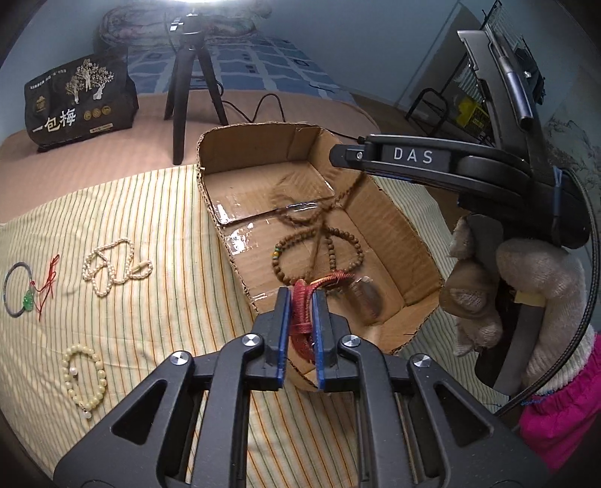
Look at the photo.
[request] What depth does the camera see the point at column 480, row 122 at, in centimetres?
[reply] Roughly 145.3 cm.
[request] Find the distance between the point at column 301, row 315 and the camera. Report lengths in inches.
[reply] About 4.6 in from the camera.
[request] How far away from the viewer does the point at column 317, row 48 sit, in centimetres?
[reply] The camera is 121.3 cm from the point at column 317, row 48.
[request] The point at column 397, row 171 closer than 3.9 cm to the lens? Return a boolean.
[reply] False
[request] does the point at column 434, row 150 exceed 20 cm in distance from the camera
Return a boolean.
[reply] False
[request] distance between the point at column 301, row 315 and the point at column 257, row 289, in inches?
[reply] Somewhere around 3.8 in.
